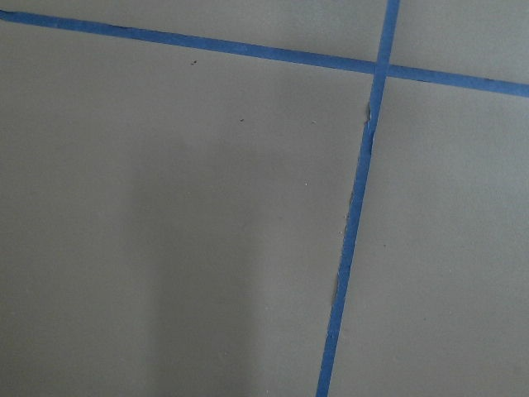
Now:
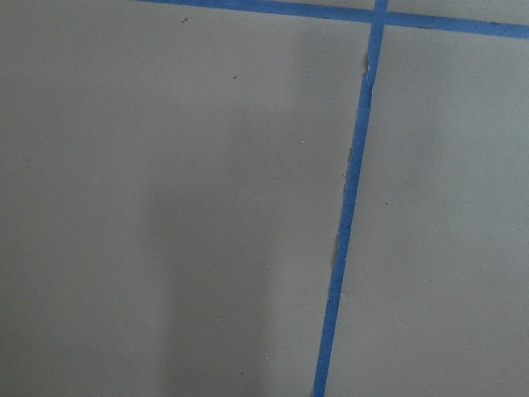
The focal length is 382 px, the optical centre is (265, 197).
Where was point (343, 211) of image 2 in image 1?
[343, 251]
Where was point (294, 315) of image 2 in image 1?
[294, 350]
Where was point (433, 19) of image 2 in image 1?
[432, 73]
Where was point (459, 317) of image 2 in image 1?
[450, 354]
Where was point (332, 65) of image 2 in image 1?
[336, 113]
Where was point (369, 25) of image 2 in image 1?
[371, 76]
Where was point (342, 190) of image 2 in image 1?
[343, 232]
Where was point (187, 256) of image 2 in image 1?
[190, 292]
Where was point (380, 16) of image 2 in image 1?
[382, 68]
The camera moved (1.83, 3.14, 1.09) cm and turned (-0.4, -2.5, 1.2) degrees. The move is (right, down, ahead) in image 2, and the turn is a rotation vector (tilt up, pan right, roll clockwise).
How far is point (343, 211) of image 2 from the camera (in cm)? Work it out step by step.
In image 1: (343, 251)
Lens distortion: small
With the camera's turn undone = (343, 251) rotated by (0.4, 2.5, -1.2) degrees = (362, 247)
Disparity in y = 247 - 211 = 36 px
Pixels from centre = 247 - 197 = 50 px
Depth = (focal length * move down - pixels from centre * move ahead) / disparity = (382 * 3.14 - 50 * 1.09) / 36 = (1199.48 - 54.5) / 36 = 1144.98 / 36 = 31.8 cm
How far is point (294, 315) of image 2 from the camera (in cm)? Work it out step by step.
In image 1: (294, 350)
Lens distortion: small
With the camera's turn undone = (294, 350) rotated by (0.4, 2.5, -1.2) degrees = (314, 347)
Disparity in y = 347 - 315 = 32 px
Pixels from centre = 347 - 197 = 150 px
Depth = (focal length * move down - pixels from centre * move ahead) / disparity = (382 * 3.14 - 150 * 1.09) / 32 = (1199.48 - 163.5) / 32 = 1035.98 / 32 = 32.4 cm
